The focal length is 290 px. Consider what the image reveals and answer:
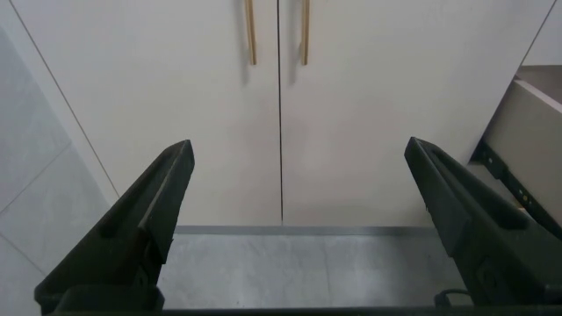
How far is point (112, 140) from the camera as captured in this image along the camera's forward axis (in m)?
0.57

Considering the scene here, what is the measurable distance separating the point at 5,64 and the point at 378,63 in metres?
0.60

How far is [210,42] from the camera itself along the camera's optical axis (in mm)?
445

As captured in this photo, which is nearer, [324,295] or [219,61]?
[219,61]

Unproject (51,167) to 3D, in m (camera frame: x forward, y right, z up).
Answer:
(0.534, -0.432, -0.009)

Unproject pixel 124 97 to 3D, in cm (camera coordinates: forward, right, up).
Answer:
(50.8, -27.7, 11.7)

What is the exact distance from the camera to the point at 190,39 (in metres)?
0.44

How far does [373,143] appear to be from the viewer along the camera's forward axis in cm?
57.3

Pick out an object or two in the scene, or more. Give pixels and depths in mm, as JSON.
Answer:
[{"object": "double cupboard doors", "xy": [281, 114], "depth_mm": 531}]

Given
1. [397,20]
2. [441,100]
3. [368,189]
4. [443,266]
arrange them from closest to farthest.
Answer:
[397,20], [441,100], [368,189], [443,266]

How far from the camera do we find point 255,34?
0.44 metres

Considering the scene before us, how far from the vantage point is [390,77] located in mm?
483

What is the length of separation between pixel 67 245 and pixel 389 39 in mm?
722

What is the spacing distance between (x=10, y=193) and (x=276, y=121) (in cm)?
46.1

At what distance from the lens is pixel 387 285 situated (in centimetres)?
72.8

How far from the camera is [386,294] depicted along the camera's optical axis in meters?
0.71

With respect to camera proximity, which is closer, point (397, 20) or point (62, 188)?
point (397, 20)

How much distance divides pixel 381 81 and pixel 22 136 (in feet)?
2.04
